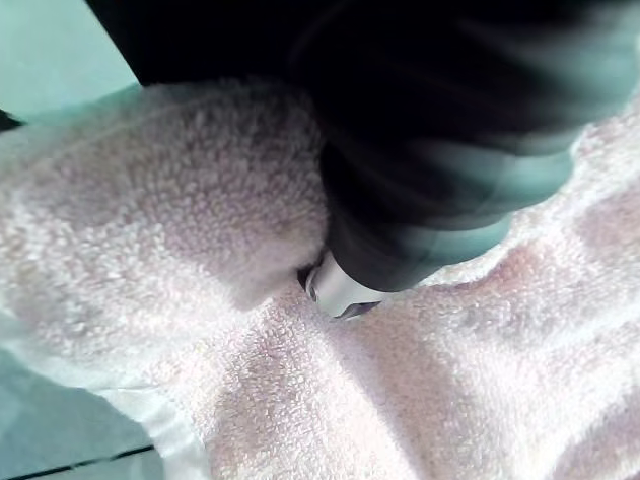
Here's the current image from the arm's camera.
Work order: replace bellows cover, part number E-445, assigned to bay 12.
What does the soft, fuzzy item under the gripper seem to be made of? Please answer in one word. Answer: Terrycloth
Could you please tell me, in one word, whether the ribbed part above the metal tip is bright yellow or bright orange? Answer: Black
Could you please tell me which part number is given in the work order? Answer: Part number E-445
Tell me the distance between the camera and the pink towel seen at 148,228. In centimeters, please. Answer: 9.2 centimeters
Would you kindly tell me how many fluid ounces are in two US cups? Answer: There are 16 US fluid ounces in two US cups.
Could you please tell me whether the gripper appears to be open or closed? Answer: It appears closed
